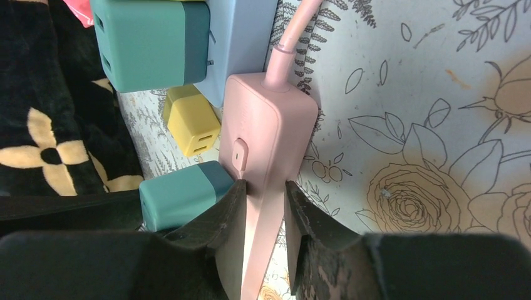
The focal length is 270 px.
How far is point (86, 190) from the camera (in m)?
0.412
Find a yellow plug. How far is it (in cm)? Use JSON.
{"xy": [188, 115], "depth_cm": 19.8}
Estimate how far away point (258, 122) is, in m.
0.124
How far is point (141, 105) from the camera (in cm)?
37.2
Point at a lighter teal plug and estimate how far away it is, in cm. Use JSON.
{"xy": [181, 193], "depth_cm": 13.8}
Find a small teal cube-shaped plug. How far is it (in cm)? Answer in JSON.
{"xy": [151, 31], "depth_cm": 11.5}
